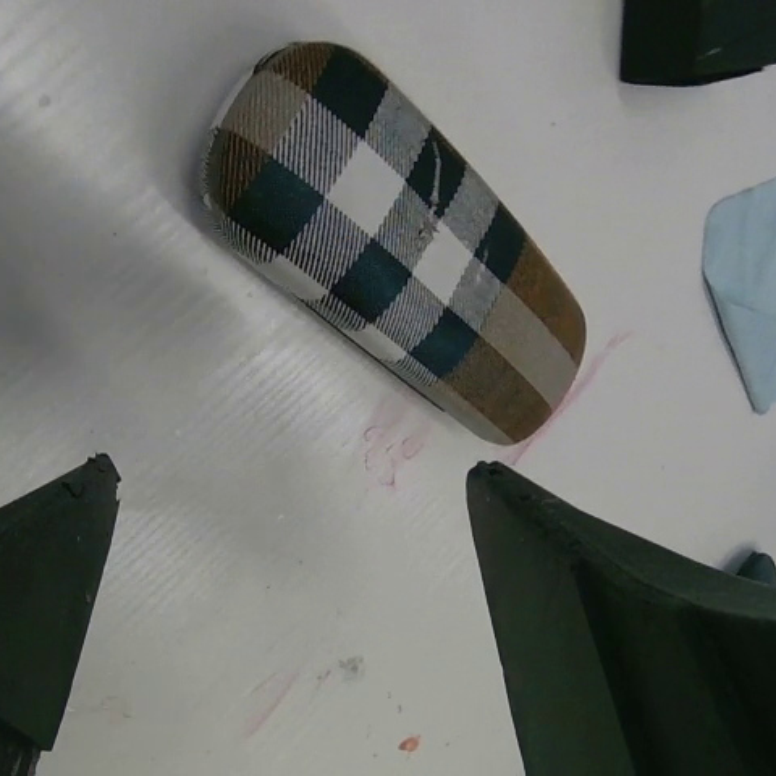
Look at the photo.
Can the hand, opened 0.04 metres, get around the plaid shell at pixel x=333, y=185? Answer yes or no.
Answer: No
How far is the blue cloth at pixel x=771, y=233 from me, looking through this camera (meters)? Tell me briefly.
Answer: Maybe 0.309 metres.
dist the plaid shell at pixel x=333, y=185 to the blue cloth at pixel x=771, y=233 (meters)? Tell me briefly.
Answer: Looks like 0.268 metres.
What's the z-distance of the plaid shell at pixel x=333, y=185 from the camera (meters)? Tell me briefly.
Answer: Close to 0.159 metres.
